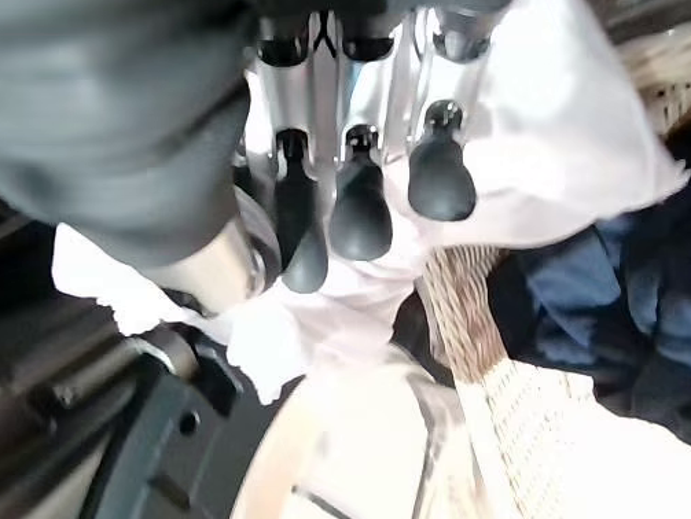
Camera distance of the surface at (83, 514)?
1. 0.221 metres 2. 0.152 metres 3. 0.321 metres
1
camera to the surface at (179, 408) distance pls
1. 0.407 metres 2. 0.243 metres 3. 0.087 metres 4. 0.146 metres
2
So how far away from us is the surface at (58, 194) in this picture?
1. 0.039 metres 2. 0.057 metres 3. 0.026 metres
2
